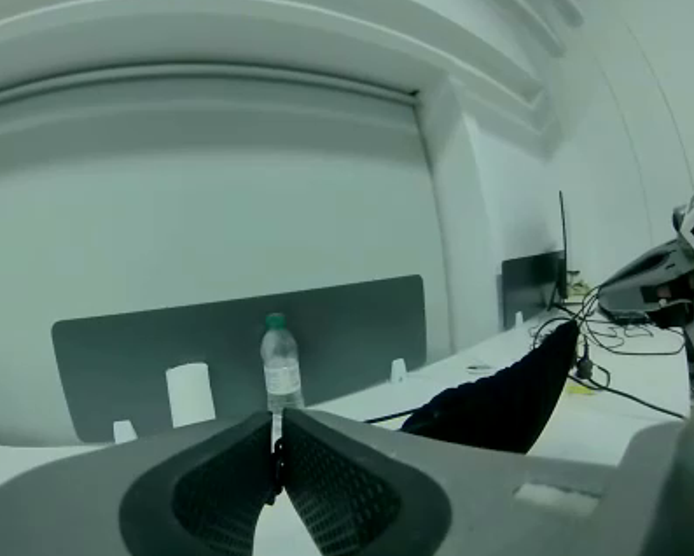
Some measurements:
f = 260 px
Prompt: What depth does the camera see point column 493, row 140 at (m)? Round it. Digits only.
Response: 1.11

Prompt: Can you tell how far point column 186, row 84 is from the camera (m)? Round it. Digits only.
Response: 0.63

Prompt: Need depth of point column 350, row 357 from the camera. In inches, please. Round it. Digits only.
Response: 23

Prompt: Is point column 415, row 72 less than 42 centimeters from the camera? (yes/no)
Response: No.

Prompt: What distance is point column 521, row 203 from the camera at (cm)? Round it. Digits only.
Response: 118

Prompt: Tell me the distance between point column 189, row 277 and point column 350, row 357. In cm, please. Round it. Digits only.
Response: 47

